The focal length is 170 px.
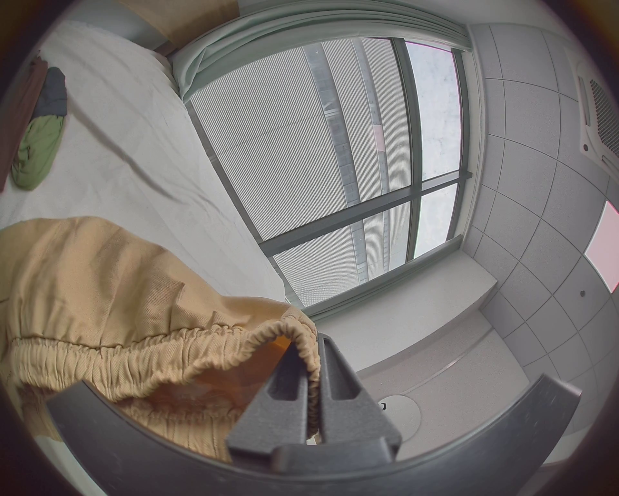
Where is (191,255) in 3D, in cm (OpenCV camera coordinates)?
(-37.7, 2.4, 47.4)

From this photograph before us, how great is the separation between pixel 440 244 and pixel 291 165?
2426 millimetres

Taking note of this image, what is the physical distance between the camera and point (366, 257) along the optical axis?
5.892ft

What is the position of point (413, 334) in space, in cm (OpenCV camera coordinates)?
(118.1, 95.6, 155.3)

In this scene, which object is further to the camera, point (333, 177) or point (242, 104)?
point (333, 177)

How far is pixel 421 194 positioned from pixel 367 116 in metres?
0.94

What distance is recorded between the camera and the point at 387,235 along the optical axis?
1703 mm

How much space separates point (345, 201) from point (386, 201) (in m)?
0.40

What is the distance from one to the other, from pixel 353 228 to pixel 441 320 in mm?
1541

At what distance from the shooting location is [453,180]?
4.747 feet

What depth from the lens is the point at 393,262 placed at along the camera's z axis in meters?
2.00

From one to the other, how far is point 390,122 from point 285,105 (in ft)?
2.81

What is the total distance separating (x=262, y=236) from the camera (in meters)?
1.42

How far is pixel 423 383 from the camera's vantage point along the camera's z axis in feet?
5.34

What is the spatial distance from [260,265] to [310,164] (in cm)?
82.3

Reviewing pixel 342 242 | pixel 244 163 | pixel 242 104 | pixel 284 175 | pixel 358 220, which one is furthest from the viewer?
pixel 342 242

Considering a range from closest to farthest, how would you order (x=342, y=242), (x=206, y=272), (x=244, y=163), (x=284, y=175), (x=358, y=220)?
(x=206, y=272)
(x=244, y=163)
(x=284, y=175)
(x=358, y=220)
(x=342, y=242)

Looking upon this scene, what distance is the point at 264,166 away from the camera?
1.08m

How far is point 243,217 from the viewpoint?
1.26 meters

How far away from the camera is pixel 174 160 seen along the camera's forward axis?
498 millimetres

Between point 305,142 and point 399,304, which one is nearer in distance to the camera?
point 305,142

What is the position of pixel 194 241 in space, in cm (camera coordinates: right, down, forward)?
(-39.5, -2.5, 51.2)

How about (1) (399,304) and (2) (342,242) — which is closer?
(2) (342,242)
